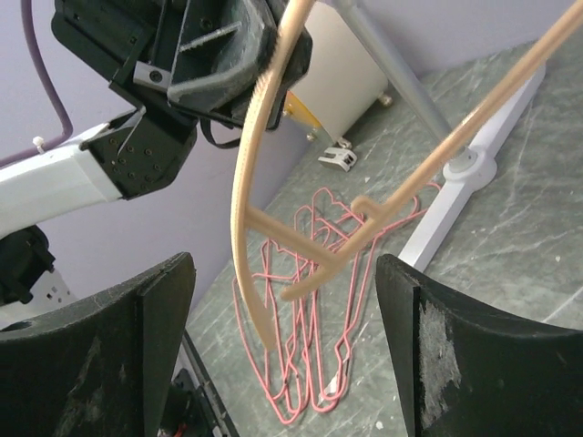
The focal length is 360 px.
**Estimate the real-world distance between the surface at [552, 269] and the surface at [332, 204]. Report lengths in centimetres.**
39.6

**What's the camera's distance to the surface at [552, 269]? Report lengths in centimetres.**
31.6

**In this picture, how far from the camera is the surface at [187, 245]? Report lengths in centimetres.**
85.1

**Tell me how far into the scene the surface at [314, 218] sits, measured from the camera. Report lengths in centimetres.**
68.5

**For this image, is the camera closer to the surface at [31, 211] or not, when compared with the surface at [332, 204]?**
Yes.

